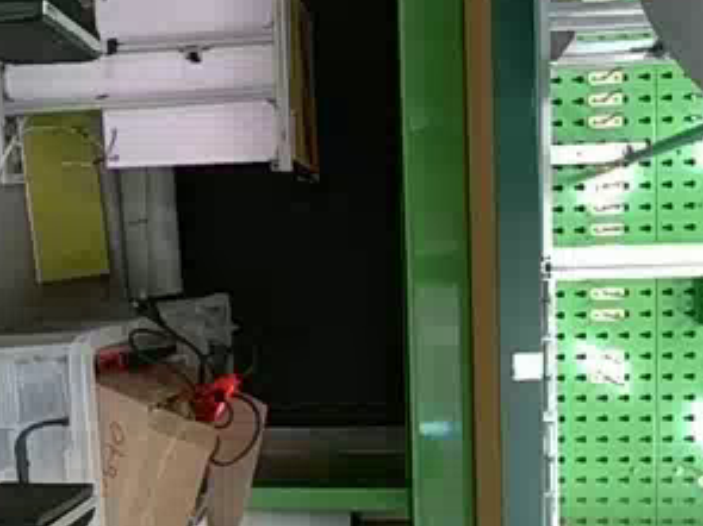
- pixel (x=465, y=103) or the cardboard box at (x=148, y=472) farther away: the cardboard box at (x=148, y=472)
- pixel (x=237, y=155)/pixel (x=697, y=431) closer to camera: pixel (x=237, y=155)
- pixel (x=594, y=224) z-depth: 1178 mm
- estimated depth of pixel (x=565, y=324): 1191 mm
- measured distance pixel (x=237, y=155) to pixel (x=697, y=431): 1195 mm
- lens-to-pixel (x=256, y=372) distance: 1315 mm
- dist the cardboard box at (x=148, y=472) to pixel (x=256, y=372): 619 mm
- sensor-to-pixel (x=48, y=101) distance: 913 mm
